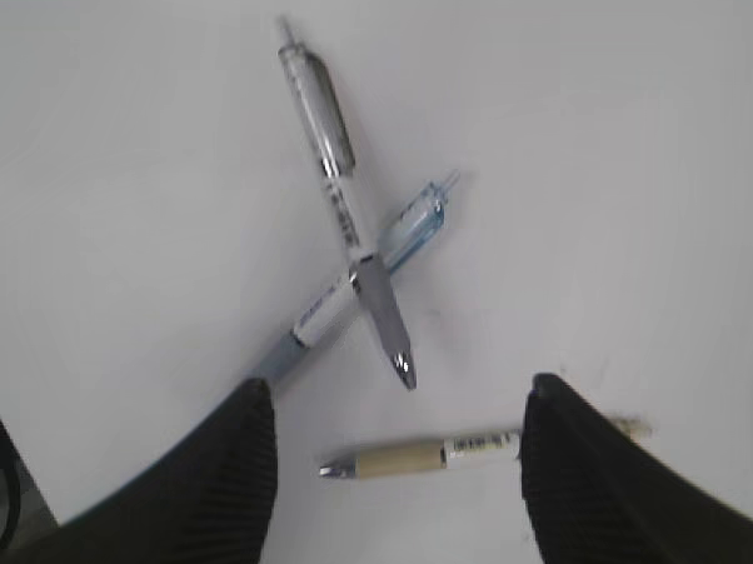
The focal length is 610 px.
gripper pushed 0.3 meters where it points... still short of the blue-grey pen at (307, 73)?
No
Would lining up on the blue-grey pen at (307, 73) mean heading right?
No
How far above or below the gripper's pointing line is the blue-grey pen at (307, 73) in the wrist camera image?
0.043 meters up
